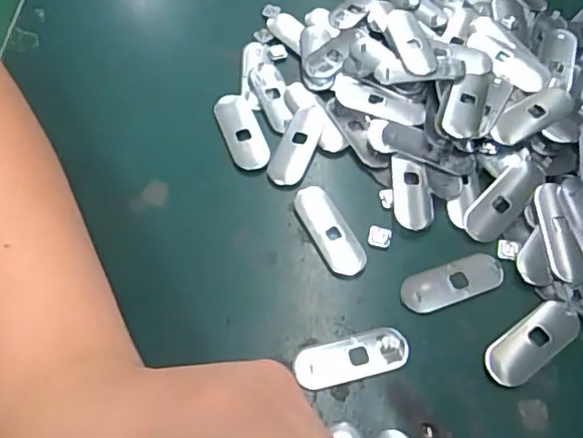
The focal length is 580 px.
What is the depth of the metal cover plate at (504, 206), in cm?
28.7
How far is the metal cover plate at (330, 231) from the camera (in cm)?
28.0
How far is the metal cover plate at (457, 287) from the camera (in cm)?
26.8
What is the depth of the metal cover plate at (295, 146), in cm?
30.4
